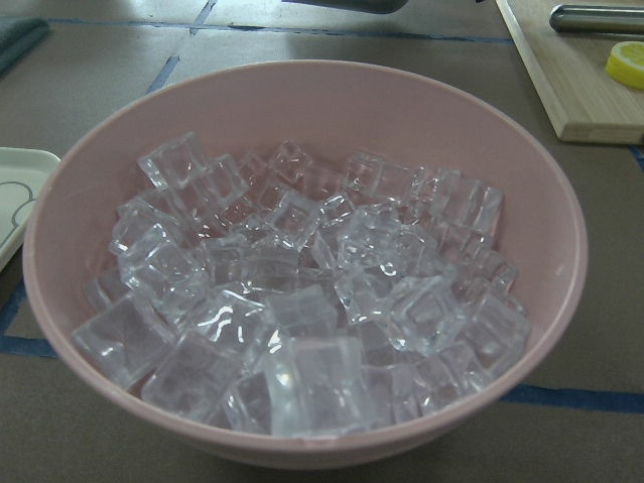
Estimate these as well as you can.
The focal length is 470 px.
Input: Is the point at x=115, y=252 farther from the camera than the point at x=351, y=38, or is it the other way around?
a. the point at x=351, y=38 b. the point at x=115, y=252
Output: a
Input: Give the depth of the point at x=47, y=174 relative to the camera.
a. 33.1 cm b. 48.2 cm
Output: a
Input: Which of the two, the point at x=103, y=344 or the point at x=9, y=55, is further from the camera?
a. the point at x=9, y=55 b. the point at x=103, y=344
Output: a
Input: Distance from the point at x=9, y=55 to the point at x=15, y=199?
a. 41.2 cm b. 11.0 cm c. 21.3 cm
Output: c
